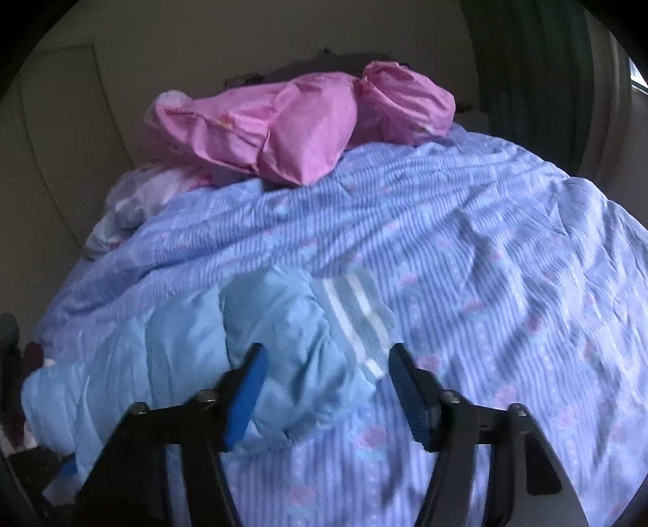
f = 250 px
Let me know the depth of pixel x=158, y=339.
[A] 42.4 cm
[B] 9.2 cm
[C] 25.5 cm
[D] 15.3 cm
D
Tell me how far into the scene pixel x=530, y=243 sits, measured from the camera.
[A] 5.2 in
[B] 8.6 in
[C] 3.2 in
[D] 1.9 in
B
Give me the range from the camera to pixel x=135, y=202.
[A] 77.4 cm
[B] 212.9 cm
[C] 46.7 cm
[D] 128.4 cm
C
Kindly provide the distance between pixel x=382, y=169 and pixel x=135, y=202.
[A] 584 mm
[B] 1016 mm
A
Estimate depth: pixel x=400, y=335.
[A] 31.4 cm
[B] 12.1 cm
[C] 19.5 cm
C
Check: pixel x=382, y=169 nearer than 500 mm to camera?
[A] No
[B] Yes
B
